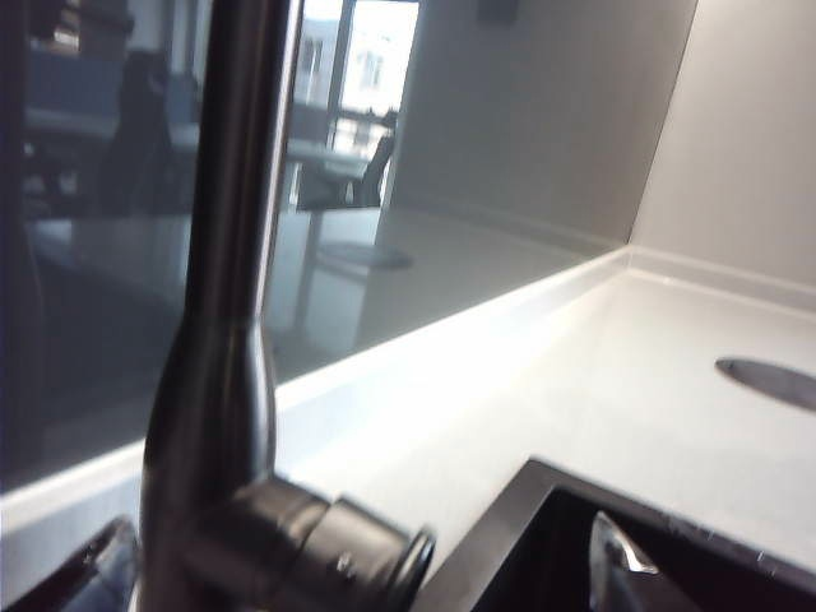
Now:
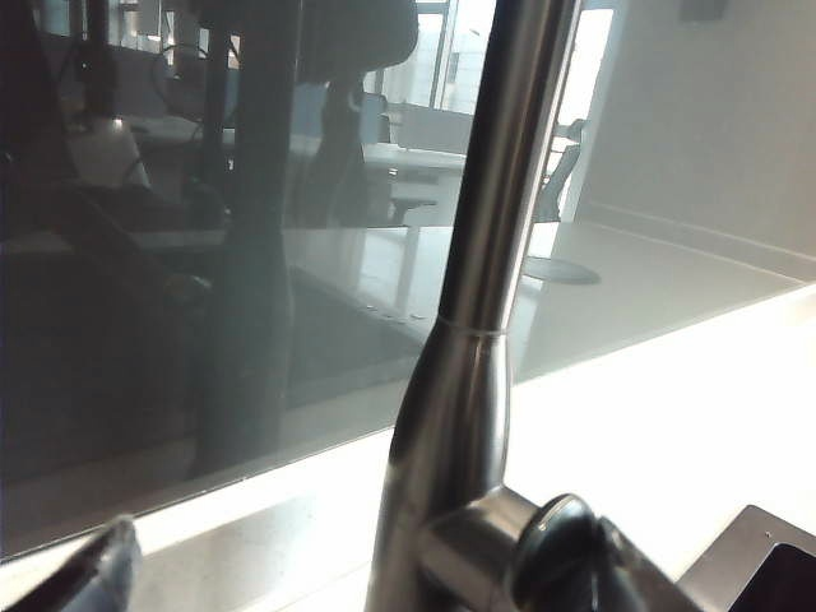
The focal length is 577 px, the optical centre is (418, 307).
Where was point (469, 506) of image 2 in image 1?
[232, 499]
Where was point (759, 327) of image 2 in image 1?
[552, 299]
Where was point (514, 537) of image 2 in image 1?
[278, 523]
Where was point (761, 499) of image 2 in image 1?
[543, 452]
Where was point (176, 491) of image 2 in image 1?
out of view
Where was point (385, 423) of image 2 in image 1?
hidden
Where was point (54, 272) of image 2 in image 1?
out of view
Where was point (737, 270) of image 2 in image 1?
[530, 249]
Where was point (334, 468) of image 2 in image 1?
[106, 475]
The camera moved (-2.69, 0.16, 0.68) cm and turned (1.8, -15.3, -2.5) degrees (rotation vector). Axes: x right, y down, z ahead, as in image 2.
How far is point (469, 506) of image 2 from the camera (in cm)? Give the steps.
Match in image 1: (232, 499)
Lens distortion: small
Without the rotation = (232, 499) rotated by (-1.8, 15.3, 2.5) degrees = (383, 505)
Parallax in x = 383 - 469 = -86 px
Pixels from centre = 383 - 418 = -35 px
Depth = (focal length * move right - pixels from centre * move ahead) / parallax = (577 * (-2.69) - (-35) * 0.68) / (-86) = (-1552.13 - (-23.8)) / (-86) = -1528.33 / (-86) = 17.8 cm
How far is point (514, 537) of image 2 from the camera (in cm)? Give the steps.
Match in image 1: (278, 523)
Lens distortion: small
Without the rotation = (278, 523) rotated by (-1.8, 15.3, 2.5) degrees = (425, 534)
Parallax in x = 425 - 514 = -89 px
Pixels from centre = 425 - 418 = 7 px
Depth = (focal length * move right - pixels from centre * move ahead) / parallax = (577 * (-2.69) - 7 * 0.68) / (-89) = (-1552.13 - 4.76) / (-89) = -1556.89 / (-89) = 17.5 cm
